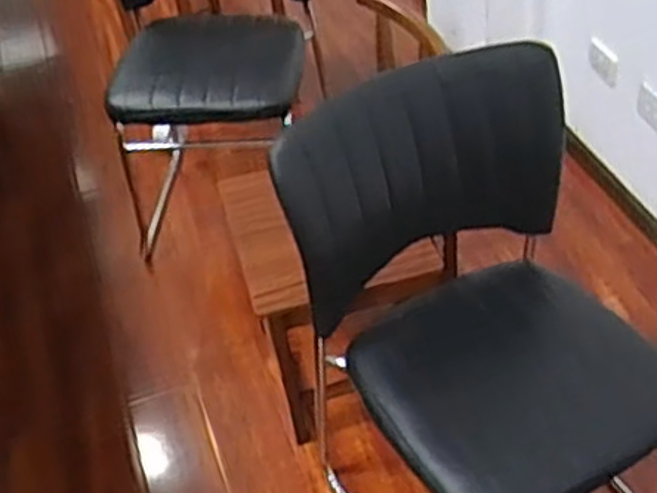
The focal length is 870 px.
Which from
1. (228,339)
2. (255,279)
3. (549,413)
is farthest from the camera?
(228,339)

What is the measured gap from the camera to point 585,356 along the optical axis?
48.26 inches

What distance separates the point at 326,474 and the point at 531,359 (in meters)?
0.518

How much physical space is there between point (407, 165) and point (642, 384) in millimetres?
460

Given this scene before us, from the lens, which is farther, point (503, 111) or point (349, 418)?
point (349, 418)

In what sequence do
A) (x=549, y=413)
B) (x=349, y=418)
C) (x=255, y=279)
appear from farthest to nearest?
(x=349, y=418) > (x=255, y=279) > (x=549, y=413)

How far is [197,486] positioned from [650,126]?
3.897 ft

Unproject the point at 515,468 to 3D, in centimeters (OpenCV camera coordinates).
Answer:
(24.9, 29.5, 112.2)

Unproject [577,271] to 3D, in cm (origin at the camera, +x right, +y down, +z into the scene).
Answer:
(60.4, 5.9, 205.2)

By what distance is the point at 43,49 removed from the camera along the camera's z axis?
2.714m

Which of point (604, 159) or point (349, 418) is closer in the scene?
point (349, 418)

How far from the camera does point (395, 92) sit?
3.915 ft

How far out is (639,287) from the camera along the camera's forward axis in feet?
6.339

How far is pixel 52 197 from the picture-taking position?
2.367m

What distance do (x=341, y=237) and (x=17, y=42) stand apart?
1.833 m

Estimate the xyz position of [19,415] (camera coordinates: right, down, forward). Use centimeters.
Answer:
(-58.8, 32.9, 175.9)

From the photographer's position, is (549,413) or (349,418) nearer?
(549,413)

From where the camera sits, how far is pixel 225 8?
110.56 inches

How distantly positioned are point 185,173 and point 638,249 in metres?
1.138

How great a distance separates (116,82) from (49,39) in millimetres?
967

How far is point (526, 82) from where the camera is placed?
1224mm

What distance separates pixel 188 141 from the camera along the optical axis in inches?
92.41

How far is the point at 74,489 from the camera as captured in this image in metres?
1.694
